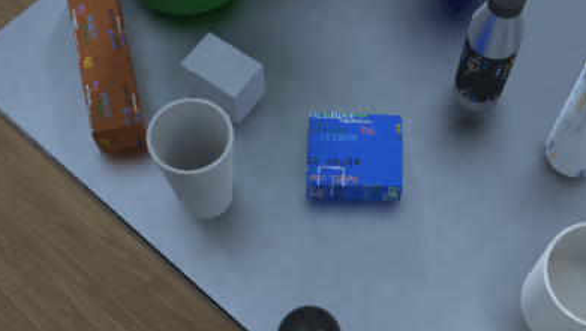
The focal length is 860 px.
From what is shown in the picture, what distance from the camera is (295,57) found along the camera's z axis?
83.7 cm

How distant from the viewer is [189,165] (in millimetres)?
762

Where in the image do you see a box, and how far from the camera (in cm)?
(104, 57), 79.4 cm

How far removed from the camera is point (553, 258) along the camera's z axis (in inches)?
28.58

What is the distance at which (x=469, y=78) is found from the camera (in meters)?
0.77

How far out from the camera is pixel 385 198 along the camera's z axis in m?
0.76

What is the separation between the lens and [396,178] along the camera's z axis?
2.440 ft
